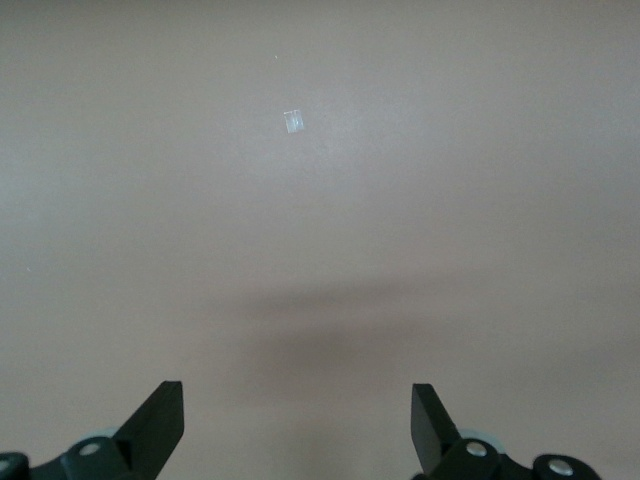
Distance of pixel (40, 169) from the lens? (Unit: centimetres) 57.8 cm
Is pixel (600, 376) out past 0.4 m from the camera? yes
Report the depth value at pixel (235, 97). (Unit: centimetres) 55.2 cm
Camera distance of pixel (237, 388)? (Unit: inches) 24.3 in
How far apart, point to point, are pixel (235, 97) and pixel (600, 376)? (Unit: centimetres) 69.1 cm
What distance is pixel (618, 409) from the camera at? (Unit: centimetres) 59.8 cm
